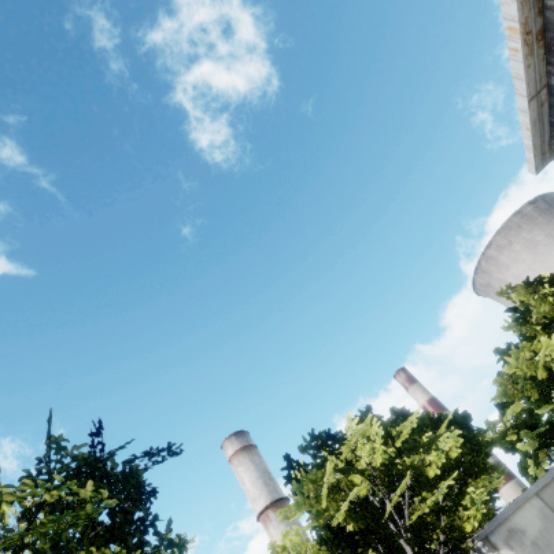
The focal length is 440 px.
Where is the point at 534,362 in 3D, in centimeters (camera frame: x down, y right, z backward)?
(338, 987, -1607)

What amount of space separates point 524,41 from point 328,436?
10.8 metres

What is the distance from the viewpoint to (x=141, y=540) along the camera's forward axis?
9.07 meters

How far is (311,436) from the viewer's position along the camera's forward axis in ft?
38.2

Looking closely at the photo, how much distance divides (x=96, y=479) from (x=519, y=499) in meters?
10.1

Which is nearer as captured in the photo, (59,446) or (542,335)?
(59,446)

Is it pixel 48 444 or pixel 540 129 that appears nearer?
pixel 48 444

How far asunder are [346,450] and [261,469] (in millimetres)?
65099

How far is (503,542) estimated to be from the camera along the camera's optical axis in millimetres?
10136

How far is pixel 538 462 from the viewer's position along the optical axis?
19.9m

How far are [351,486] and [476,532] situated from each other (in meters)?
3.39

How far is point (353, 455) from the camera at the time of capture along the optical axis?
1147 centimetres

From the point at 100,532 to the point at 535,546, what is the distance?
10.3m

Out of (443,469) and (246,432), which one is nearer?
(443,469)

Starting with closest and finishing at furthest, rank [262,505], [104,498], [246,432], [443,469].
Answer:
[104,498]
[443,469]
[262,505]
[246,432]

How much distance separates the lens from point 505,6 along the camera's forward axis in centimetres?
1047

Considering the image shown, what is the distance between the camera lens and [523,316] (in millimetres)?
16594

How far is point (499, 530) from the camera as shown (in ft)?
33.8

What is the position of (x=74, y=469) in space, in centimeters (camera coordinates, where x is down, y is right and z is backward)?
(380, -391, -835)

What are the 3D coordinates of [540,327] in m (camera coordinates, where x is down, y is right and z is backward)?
(2.19, 11.02, -17.61)

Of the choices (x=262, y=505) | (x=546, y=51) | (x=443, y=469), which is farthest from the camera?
(x=262, y=505)

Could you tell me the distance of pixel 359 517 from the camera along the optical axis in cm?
1082

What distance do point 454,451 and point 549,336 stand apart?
33.3 ft
